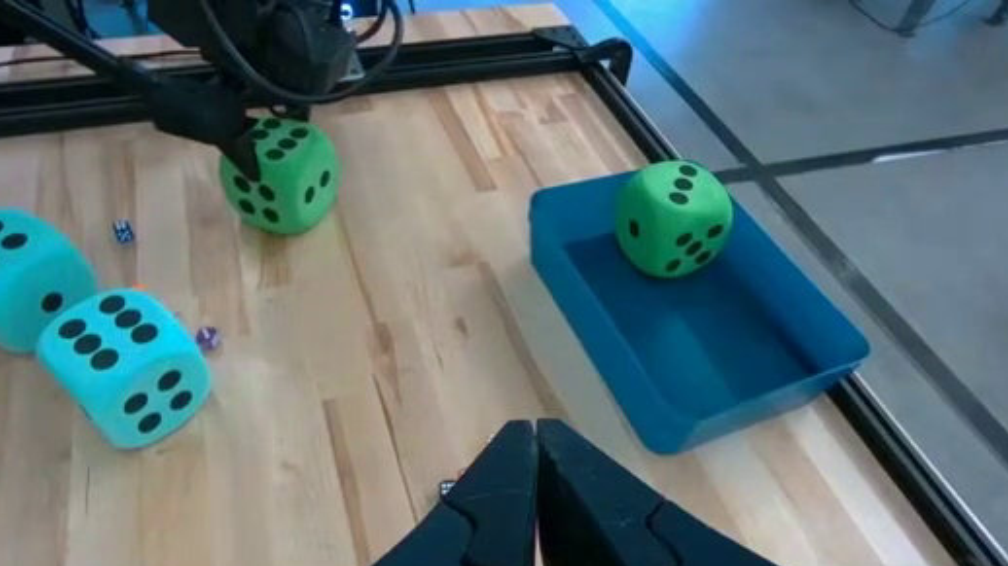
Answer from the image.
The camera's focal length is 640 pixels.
Q: Panning which way, left or right, would be sensible if you want the dice at x=4, y=269 centred in the shot?
A: Left.
Q: With sorted(objs, key=lambda o: -o.x), would the die at x=674, y=205 appear after or before a detection at the image's centre column?
A: Before.
Q: Suppose the dice at x=4, y=269 and a cup placed at the exact middle of the image trade positions. Which way does the cup travel, left or right?
A: Left.
Q: Is the die at x=674, y=205 farther from the left or right edge of the photo?
A: Left.
